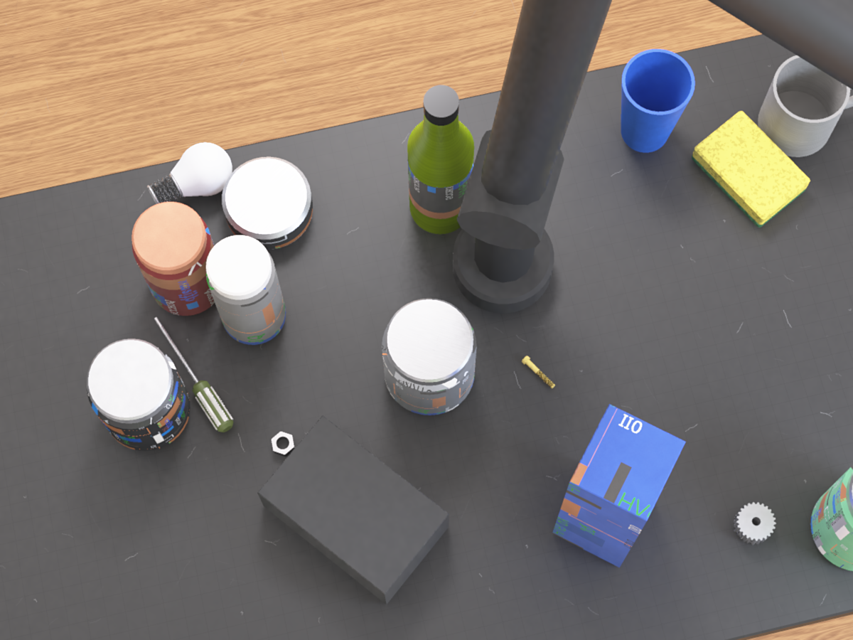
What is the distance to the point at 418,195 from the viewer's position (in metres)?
1.560

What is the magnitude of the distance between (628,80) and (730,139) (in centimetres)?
12.2

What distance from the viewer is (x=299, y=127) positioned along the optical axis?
2680mm

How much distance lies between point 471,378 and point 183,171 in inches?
13.40

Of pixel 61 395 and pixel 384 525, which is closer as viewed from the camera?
pixel 384 525

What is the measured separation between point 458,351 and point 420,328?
0.129ft

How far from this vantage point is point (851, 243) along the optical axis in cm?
162.6

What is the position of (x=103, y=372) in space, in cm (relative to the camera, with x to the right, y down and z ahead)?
(-28.3, 4.6, 148.0)

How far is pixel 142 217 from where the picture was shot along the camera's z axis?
4.932ft

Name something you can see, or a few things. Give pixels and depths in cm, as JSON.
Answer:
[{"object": "jar", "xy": [138, 395], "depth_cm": 147.3}, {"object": "bolt", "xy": [537, 371], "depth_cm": 158.1}]

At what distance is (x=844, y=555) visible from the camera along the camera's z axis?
4.865 ft

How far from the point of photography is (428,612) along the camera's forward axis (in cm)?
151.7

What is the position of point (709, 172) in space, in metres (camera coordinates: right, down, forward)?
(0.274, -0.143, 1.641)

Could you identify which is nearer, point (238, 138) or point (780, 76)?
point (780, 76)

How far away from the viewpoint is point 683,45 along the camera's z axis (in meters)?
2.722

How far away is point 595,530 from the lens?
1.444 metres

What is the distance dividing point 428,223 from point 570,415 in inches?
8.95
